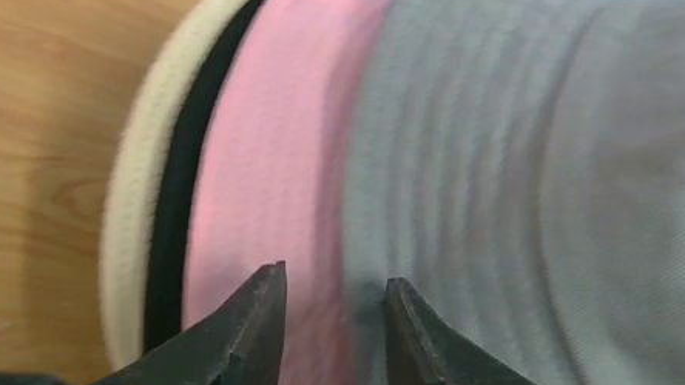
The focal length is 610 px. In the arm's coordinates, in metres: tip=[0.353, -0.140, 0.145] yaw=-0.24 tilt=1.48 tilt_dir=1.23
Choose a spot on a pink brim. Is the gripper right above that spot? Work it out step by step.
Pink brim: pixel (267, 197)
Spot straight below the gripper: (333, 285)
Offset right in the image ≈ -0.012 m
Offset up in the image ≈ 0.026 m
Image right, in the arm's axes = (cos(yaw), sin(yaw)) = (cos(-0.24), sin(-0.24)) = (0.971, -0.238)
Image up, in the arm's axes = (-sin(yaw), cos(yaw)) = (0.238, 0.971)
Move = offset right × image right + offset up × image up = -0.012 × (0.971, -0.238) + 0.026 × (0.238, 0.971) = (-0.005, 0.028) m
New position = tip + move = (0.353, -0.140) + (-0.005, 0.028) = (0.348, -0.112) m
Distance to move = √((-0.005)² + 0.028²) = 0.028 m
Lined up (within 0.02 m)? 0.028 ≥ 0.02, so no
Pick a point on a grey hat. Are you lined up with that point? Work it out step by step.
Grey hat: pixel (582, 167)
Spot straight below the gripper: (333, 285)
Offset right in the image ≈ 0.024 m
Offset up in the image ≈ 0.022 m
Image right, in the arm's axes = (cos(yaw), sin(yaw)) = (cos(-0.24), sin(-0.24)) = (0.971, -0.238)
Image up, in the arm's axes = (-sin(yaw), cos(yaw)) = (0.238, 0.971)
Move = offset right × image right + offset up × image up = 0.024 × (0.971, -0.238) + 0.022 × (0.238, 0.971) = (0.029, 0.016) m
New position = tip + move = (0.353, -0.140) + (0.029, 0.016) = (0.382, -0.124) m
Distance to move = √(0.029² + 0.016²) = 0.033 m
Lined up (within 0.02 m)? 0.033 ≥ 0.02, so no
